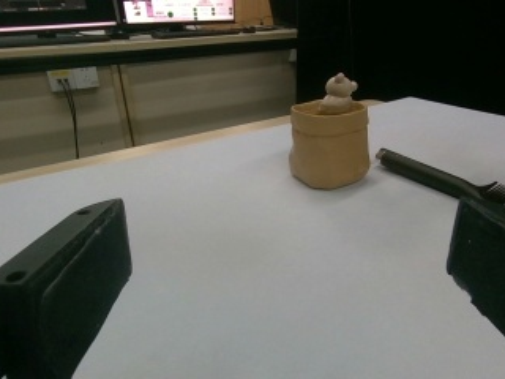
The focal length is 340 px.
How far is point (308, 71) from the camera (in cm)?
142.8
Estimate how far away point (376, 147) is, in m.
0.449
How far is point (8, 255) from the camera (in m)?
0.266
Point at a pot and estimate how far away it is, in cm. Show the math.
Pixel: (329, 144)
Edges: (294, 145), (368, 145)
Apparent size = 368 - 294 = 74 px
True size ≈ 7.5 cm
Depth = focal length · true size / apparent size = 340 · 7.5 / 74 = 34.5 cm
